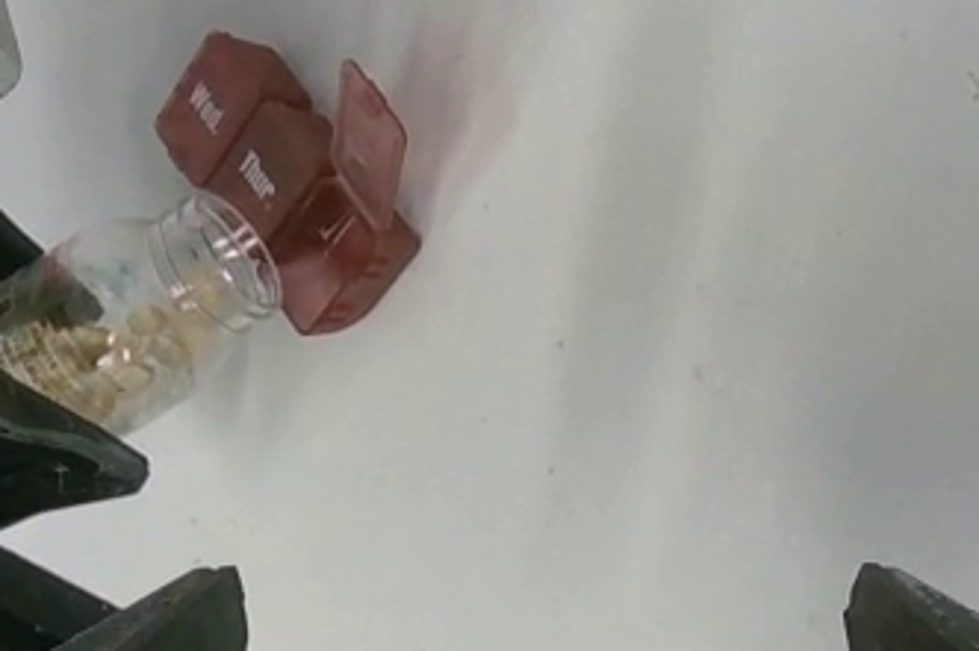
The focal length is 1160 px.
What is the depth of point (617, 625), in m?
0.300
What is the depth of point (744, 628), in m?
0.281
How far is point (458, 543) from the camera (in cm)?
32.4
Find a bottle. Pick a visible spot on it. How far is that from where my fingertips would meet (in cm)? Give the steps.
Where the fingertips would meet: pixel (543, 583), depth ≈ 14.9 cm
Bottle: pixel (116, 319), depth ≈ 28.3 cm
Ahead = object depth - fingertip depth = 28.3 - 14.9 = 13.4 cm
Right of the fingertips ≈ -10.6 cm
Down from the fingertips ≈ -5.0 cm
Distance = sqrt(ahead^2 + right^2 + down^2) = sqrt(13.4^2 + (-10.6)^2 + (-5.0)^2) = 17.8 cm
